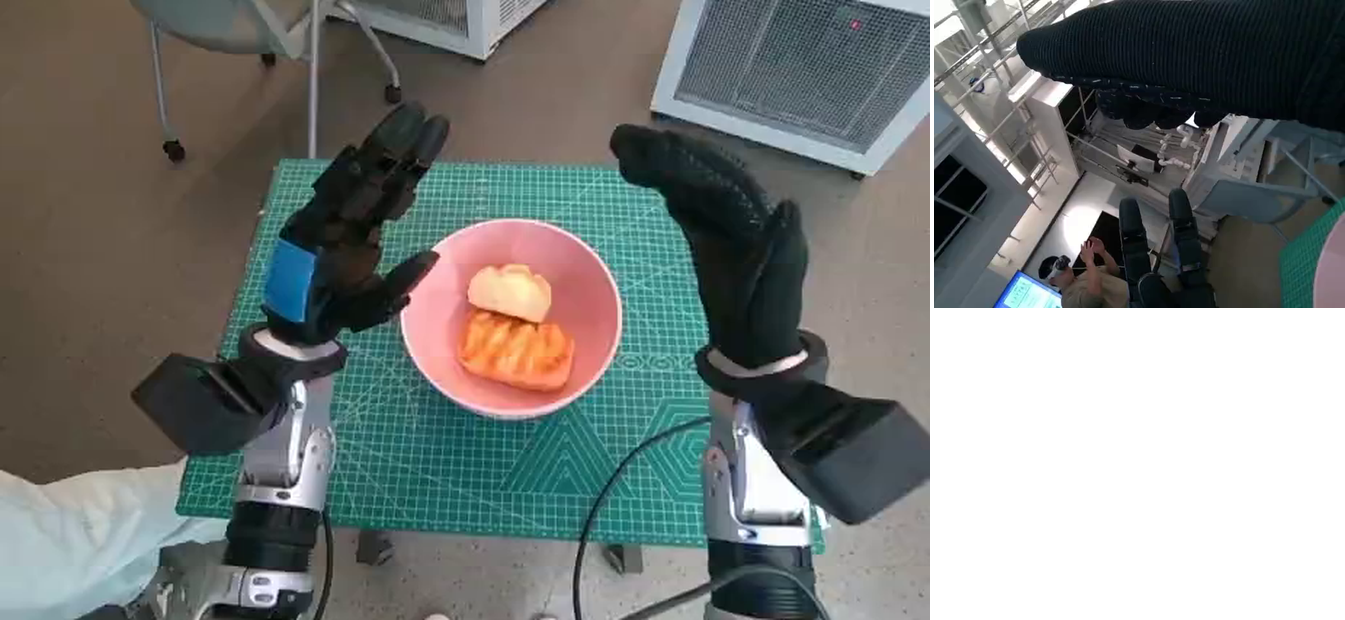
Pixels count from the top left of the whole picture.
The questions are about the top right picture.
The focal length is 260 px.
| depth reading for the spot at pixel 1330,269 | 10.6 in |
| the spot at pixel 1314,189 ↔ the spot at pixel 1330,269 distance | 38.7 in |
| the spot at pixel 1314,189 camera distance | 42.8 in |
